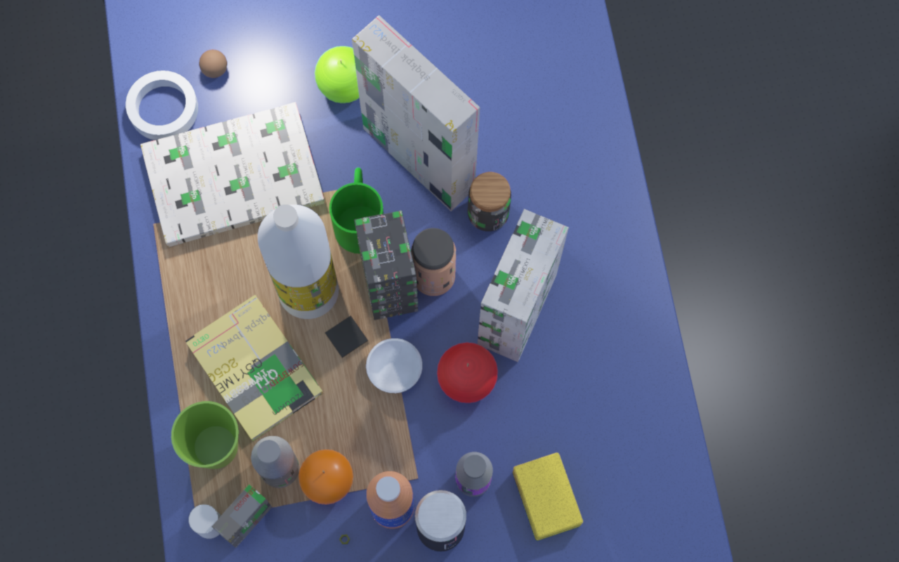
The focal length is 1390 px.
Work out how far the ball at <213, 63> is from the box at <416, 112>.
1: 0.81 m
2: 1.61 m
3: 0.41 m
4: 3.20 m
-> 3
Work out how far the spot at pixel <187, 67> is from the bottle at <390, 499>.
1: 0.48 m
2: 0.18 m
3: 0.30 m
4: 0.77 m
-> 4
Work out how far the spot at pixel <146, 454> is from the spot at pixel <71, 86>.
1: 0.87 m
2: 0.49 m
-> 1
